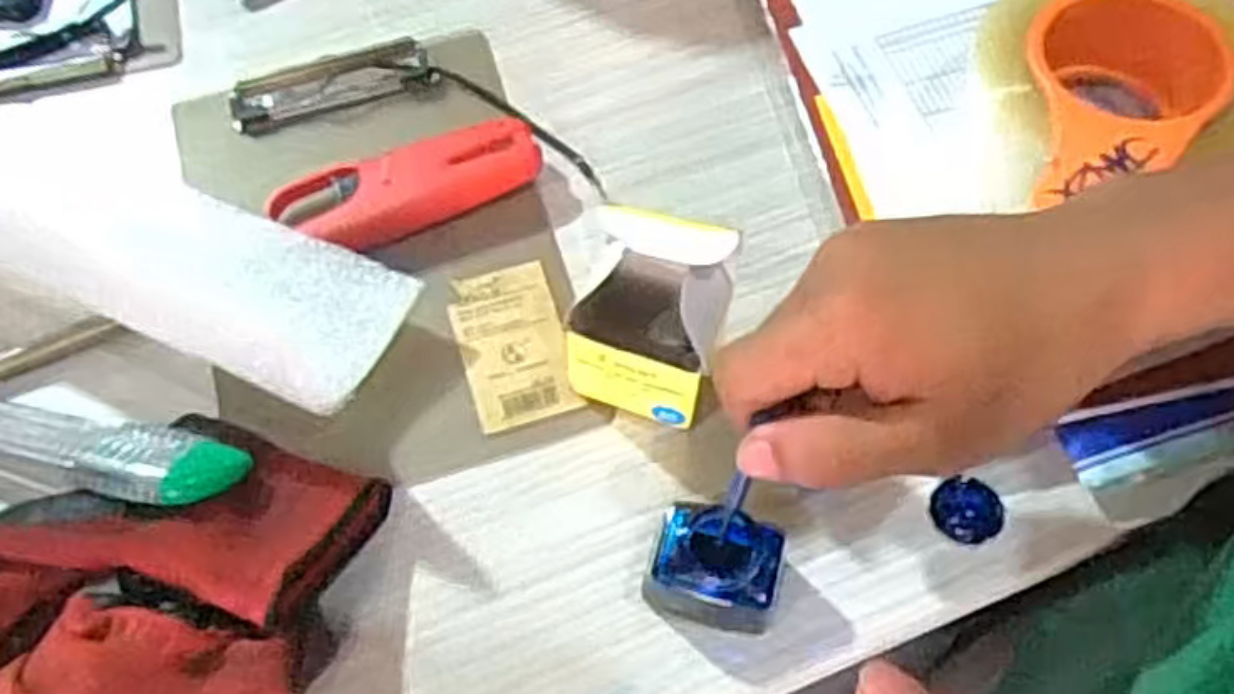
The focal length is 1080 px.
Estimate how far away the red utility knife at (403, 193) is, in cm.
48.4
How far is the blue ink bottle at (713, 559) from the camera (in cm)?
39.3
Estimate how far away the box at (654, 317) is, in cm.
41.0
